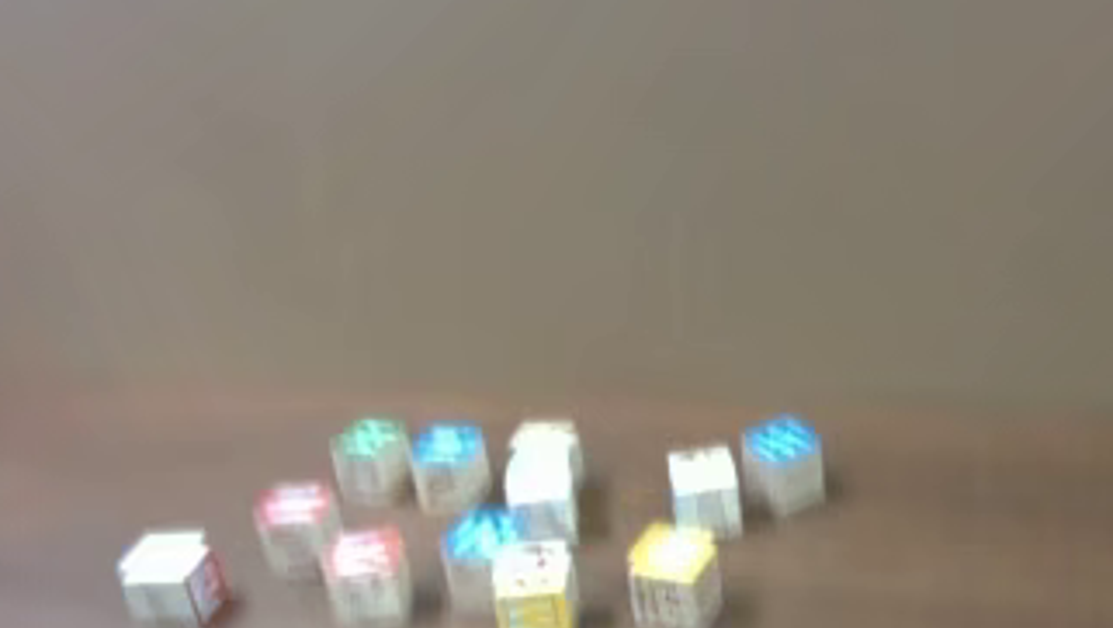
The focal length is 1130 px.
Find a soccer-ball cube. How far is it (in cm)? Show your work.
Pixel: (674, 553)
Edge pixels: (632, 581), (719, 581)
Span in pixels = 719 - 632 = 87 px
Real span ≈ 3.6 cm
Distance = focal length × real span / span in pixels = 1130 × 3.6 / 87 = 46.8 cm
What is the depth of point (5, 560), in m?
0.585
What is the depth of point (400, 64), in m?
0.650
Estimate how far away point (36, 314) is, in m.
0.816
